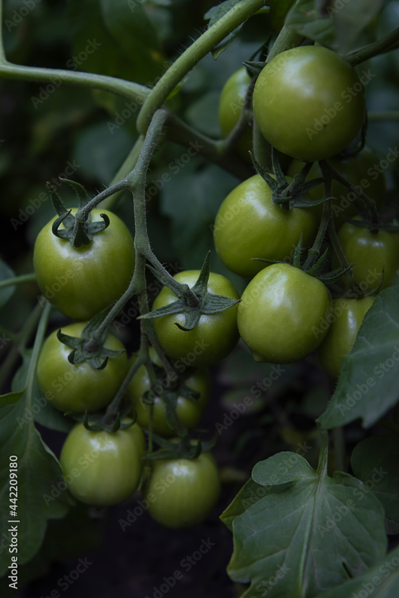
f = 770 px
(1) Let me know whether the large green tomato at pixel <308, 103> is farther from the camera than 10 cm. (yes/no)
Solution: Yes
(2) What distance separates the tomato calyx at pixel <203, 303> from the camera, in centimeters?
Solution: About 32.5 cm
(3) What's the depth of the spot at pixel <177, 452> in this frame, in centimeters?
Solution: About 36.0 cm
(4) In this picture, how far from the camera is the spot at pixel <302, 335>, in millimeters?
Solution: About 308 mm
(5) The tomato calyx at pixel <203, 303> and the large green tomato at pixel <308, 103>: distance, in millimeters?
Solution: About 92 mm
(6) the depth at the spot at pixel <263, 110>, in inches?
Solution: About 12.0 in
